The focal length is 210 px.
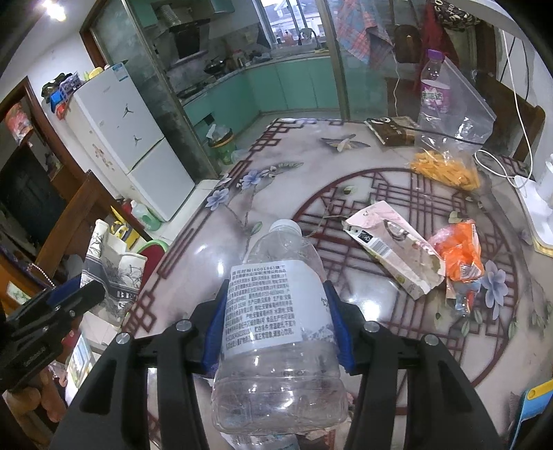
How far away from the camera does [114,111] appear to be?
1015 mm

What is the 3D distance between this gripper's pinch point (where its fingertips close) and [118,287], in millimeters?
142

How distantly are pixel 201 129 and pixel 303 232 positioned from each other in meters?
1.98

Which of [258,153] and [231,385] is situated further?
[258,153]

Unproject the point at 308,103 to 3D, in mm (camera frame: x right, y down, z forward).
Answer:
(385, -1615, 2280)

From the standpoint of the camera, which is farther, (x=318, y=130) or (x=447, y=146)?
(x=318, y=130)

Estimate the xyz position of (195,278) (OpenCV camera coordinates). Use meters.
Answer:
(-0.145, 0.081, 0.353)

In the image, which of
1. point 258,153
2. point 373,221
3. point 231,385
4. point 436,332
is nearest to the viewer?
point 231,385

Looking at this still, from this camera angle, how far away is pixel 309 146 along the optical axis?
0.50 meters

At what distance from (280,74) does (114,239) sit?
270.0cm

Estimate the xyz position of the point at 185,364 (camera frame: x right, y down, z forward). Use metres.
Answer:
(-0.032, 0.045, 0.059)

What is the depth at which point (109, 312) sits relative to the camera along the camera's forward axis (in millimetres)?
131

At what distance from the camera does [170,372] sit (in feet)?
0.17

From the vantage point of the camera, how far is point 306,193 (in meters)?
0.40

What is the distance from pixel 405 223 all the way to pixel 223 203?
1.188 feet

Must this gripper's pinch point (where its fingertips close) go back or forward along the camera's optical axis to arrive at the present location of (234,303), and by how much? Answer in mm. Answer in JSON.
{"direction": "back", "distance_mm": 37}

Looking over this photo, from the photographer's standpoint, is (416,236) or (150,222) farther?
(150,222)

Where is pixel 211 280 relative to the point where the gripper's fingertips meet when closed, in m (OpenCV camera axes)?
(-0.113, 0.043, 0.213)

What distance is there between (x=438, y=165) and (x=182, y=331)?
0.46 metres

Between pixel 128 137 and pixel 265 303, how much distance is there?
1.76 metres

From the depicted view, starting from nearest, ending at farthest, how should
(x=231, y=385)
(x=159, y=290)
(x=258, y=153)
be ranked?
(x=231, y=385) → (x=159, y=290) → (x=258, y=153)

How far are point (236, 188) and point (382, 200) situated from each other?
0.31m

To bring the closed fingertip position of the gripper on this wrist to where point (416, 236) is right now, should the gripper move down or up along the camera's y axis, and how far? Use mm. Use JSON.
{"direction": "up", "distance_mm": 32}

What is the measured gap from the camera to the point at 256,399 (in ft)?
0.21

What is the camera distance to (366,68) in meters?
0.71

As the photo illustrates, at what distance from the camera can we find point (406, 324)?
8.57 inches

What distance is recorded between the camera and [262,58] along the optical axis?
6.694 feet
